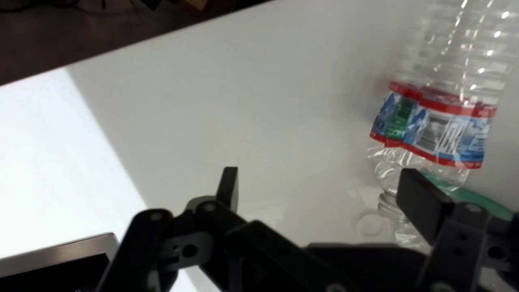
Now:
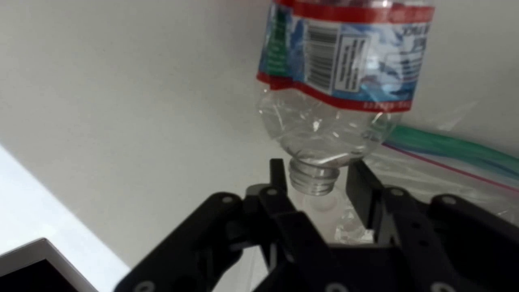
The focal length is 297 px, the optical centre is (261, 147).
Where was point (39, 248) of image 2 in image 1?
[102, 244]
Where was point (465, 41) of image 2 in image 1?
[492, 133]
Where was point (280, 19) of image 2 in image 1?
[407, 105]
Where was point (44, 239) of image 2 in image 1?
[112, 234]
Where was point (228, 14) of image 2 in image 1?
[340, 85]
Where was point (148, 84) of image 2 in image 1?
[262, 121]
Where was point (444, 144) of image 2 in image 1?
[470, 199]
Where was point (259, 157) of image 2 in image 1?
[331, 190]
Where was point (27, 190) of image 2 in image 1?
[117, 189]
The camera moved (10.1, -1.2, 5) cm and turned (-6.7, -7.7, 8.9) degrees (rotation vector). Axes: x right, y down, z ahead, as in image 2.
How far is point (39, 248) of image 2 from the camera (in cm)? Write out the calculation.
Match in image 1: (102, 244)
Lens distortion: small
With the camera's turn undone = (102, 244) rotated by (6.7, 7.7, -8.9) degrees = (167, 221)
Shift in x = 167 − 39 = 128 px
Pixels from centre = 167 − 261 = -94 px
Depth = (focal length × move right − pixels from centre × move ahead) ÷ shift = (297 × 10.1 − (-94) × 5) ÷ 128 = (2999.7 − (-470)) ÷ 128 = 3469.7 ÷ 128 = 27.1 cm
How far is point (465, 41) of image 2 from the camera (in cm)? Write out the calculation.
Match in image 1: (492, 133)
Lens distortion: small
With the camera's turn undone = (492, 133) rotated by (6.7, 7.7, -8.9) degrees = (561, 49)
Shift in x = 561 − 465 = 96 px
Pixels from centre = 561 − 261 = 300 px
Depth = (focal length × move right − pixels from centre × move ahead) ÷ shift = (297 × 10.1 − 300 × 5) ÷ 96 = (2999.7 − 1500) ÷ 96 = 1499.7 ÷ 96 = 15.6 cm
